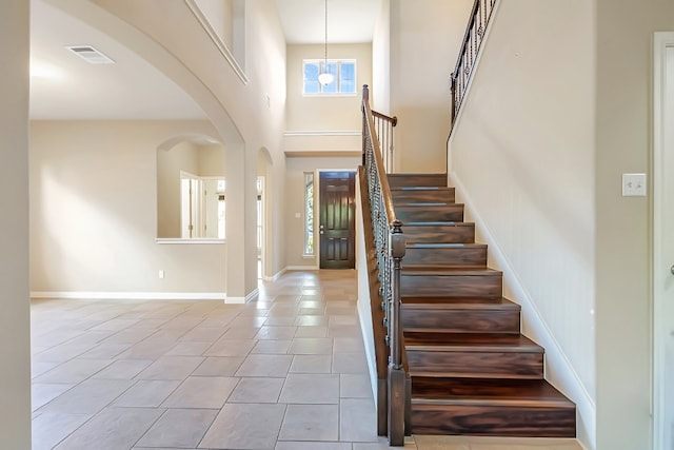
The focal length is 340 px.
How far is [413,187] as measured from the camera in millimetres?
4211

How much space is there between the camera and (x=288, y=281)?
6816 millimetres

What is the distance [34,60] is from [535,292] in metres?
4.80

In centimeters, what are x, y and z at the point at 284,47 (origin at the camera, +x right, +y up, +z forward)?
(-124, 420, 810)

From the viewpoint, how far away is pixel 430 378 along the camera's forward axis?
7.07 feet

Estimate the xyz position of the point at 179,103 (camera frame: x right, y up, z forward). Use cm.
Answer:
(-211, 162, 457)

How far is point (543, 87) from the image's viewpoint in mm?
2184

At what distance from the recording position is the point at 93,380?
8.63ft

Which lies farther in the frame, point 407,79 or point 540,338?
point 407,79

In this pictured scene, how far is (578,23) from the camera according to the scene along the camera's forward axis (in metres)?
1.85

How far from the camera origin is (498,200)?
113 inches

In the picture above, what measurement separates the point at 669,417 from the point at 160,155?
6410mm

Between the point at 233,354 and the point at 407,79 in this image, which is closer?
the point at 233,354

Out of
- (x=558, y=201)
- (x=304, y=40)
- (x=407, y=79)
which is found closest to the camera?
(x=558, y=201)

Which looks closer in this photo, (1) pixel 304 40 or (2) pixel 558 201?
(2) pixel 558 201

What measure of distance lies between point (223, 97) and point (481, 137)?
2.95 m

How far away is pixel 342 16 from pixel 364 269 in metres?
6.35

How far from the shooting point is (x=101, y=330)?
3.86 meters

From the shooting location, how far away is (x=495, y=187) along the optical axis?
9.62 feet

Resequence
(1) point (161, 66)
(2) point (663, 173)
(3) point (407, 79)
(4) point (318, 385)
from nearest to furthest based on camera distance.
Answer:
1. (2) point (663, 173)
2. (4) point (318, 385)
3. (1) point (161, 66)
4. (3) point (407, 79)

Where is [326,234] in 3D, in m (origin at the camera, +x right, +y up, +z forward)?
(-0.25, -0.23, 8.45)

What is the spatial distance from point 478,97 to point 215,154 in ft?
19.8

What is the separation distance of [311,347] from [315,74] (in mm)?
7122
